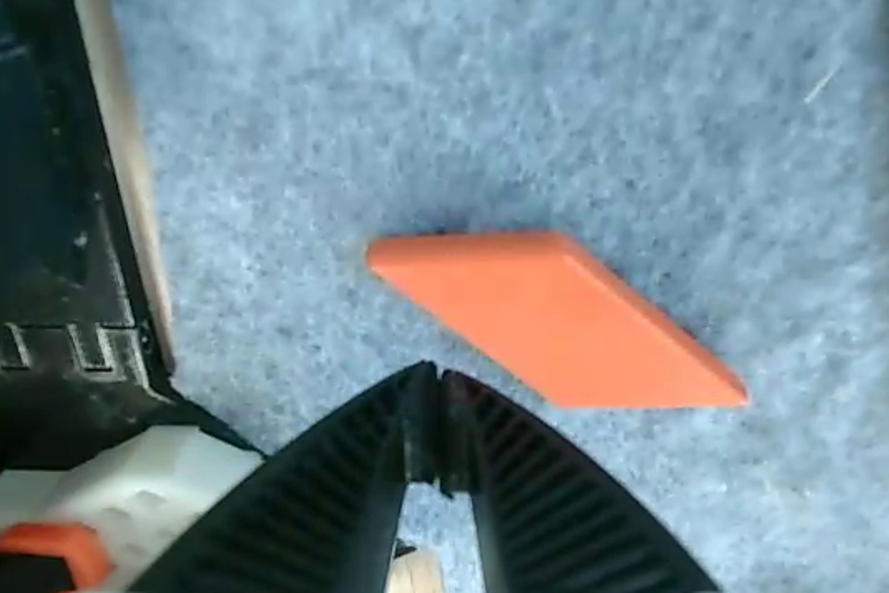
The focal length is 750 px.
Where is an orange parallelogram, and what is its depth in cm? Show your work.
Pixel: (524, 294)
Endpoints: (518, 377), (600, 264)
Span in pixels = sqrt((600 - 518)^2 + (377 - 264)^2) = 140 px
True span: about 2.6 cm
Distance = focal length * true span / span in pixels = 750 * 2.6 / 140 = 13.9 cm
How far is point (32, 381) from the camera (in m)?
0.15
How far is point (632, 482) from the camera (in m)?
0.16
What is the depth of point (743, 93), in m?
0.12
